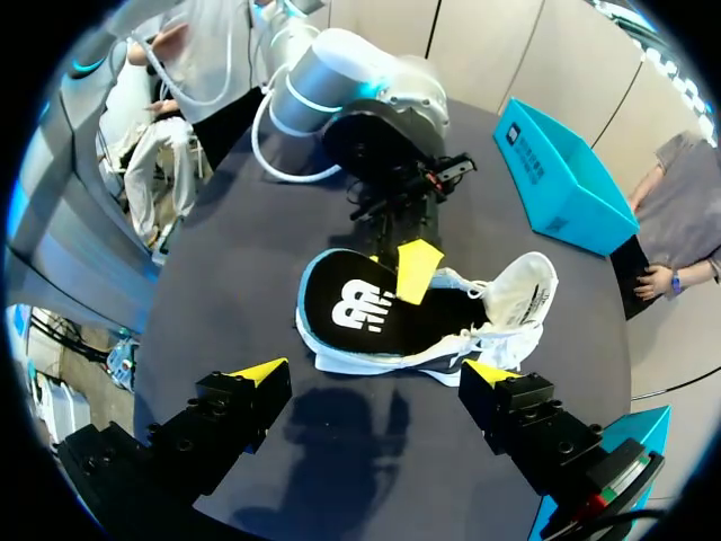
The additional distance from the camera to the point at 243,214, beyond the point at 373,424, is 3.9 inches.
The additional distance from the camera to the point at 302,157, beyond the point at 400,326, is 9.1 inches.
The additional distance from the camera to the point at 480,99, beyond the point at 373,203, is 39.8 inches.
